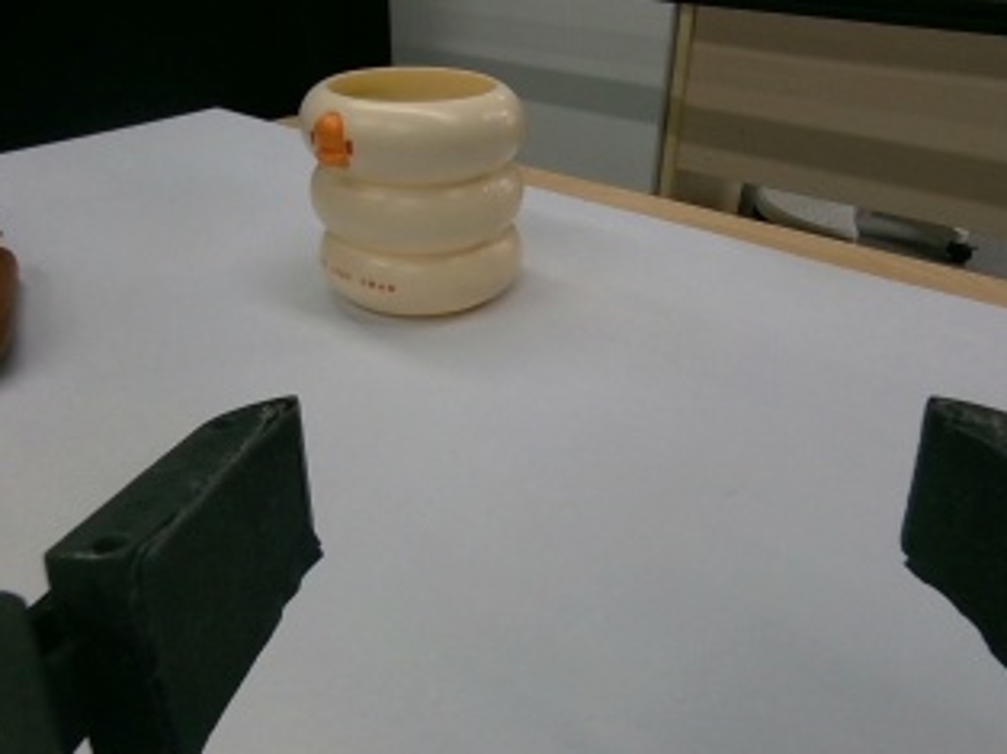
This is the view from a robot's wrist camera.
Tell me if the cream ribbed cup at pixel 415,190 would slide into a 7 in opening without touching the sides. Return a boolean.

true

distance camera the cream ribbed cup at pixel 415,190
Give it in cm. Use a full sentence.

From the lens, the cream ribbed cup at pixel 415,190 is about 30.3 cm away.

